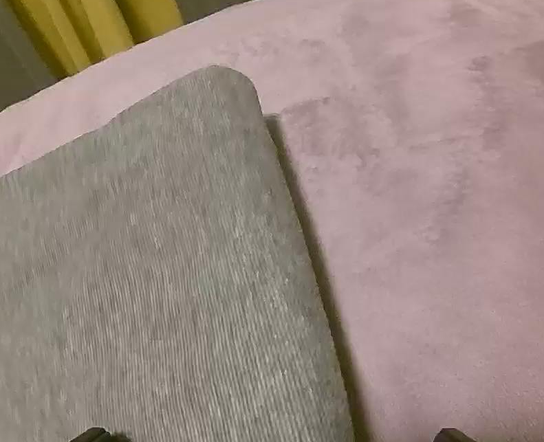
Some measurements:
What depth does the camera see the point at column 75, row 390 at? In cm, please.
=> 17.4 centimeters
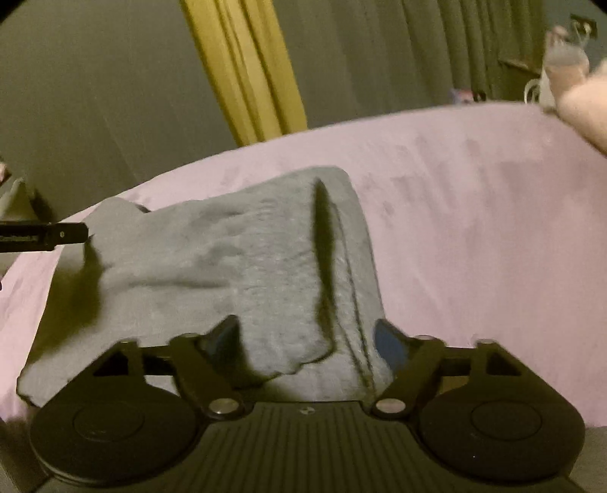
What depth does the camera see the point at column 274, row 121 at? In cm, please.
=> 106.2 centimeters
